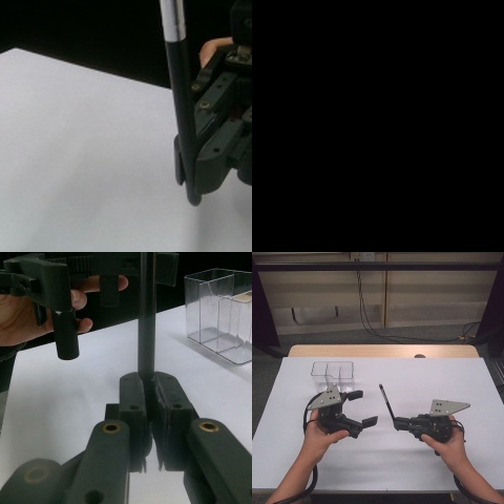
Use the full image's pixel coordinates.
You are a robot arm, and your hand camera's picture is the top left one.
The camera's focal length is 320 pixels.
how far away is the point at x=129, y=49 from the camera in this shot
The camera is 47.3 inches from the point at x=129, y=49.

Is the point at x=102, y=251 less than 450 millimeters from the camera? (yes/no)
yes

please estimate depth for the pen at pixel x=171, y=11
I'd estimate 4.3 inches.

